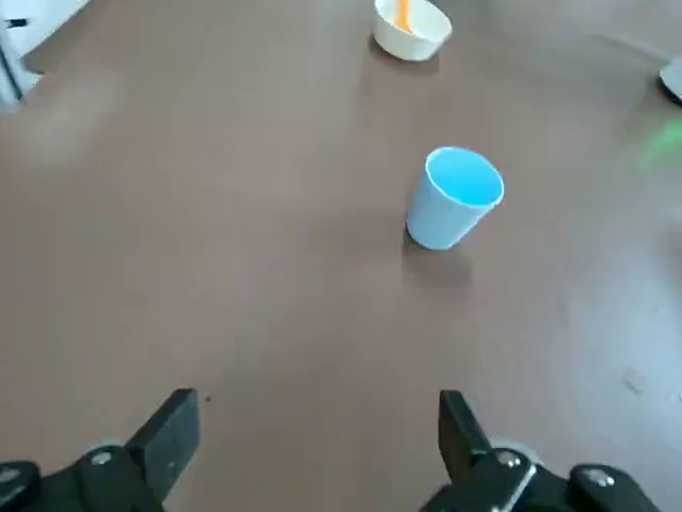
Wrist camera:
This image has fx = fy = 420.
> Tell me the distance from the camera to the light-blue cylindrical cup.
41.8 centimetres
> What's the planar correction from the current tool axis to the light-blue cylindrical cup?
right 12.3 centimetres, then up 9.2 centimetres
